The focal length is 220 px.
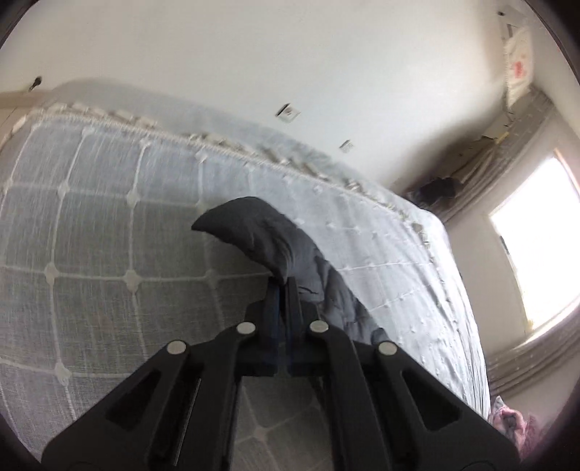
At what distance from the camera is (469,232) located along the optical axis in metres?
1.67

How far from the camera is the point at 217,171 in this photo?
237 millimetres

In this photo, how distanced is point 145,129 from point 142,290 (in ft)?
0.56

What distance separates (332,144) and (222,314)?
1307 mm

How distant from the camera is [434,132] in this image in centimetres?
138.0

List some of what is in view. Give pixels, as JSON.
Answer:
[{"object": "sleeve", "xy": [254, 232]}]

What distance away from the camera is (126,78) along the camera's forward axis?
0.57m

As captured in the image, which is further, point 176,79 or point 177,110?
point 176,79

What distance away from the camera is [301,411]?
149 millimetres

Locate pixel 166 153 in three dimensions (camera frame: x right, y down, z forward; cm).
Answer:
(-12.0, -7.9, 20.1)

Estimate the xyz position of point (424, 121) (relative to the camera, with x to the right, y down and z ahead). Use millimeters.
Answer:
(1060, -804, 1256)

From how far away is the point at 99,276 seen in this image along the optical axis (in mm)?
117

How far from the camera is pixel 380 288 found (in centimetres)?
33.6

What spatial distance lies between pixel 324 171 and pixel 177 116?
0.27 metres

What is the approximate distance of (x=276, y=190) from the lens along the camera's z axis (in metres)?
0.29

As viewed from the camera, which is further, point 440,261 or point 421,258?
point 440,261

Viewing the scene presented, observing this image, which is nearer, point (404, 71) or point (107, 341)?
point (107, 341)

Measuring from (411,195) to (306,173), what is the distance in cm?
208.0
